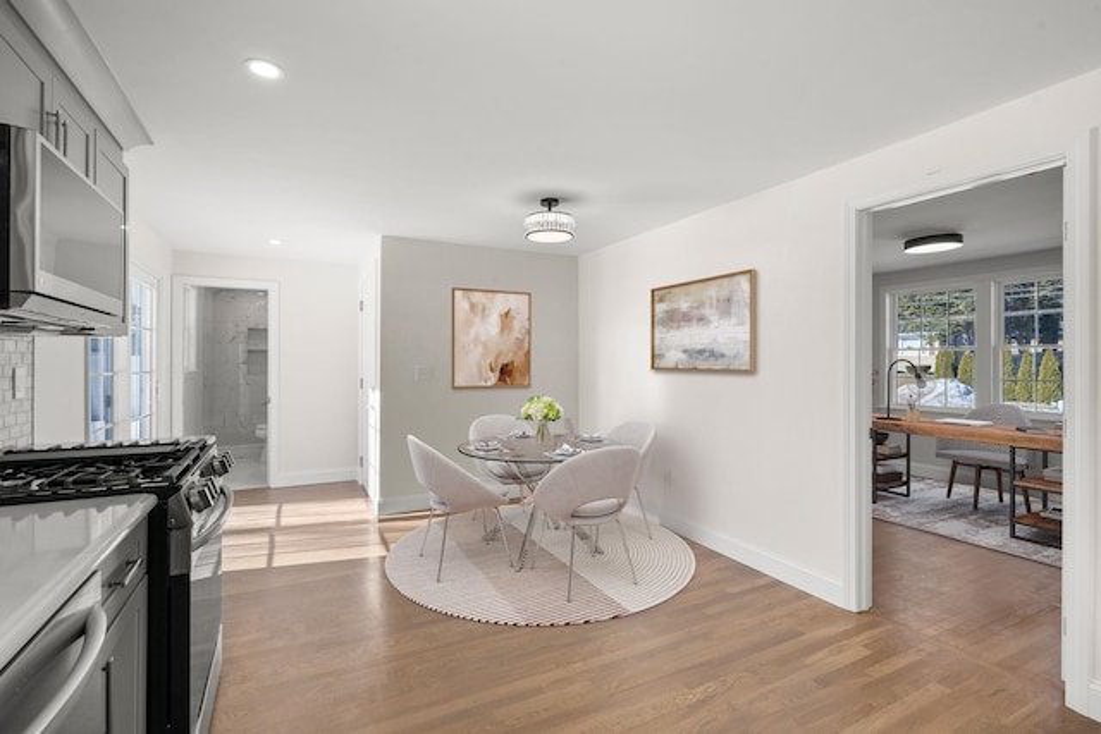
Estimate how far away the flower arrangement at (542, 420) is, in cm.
389.8
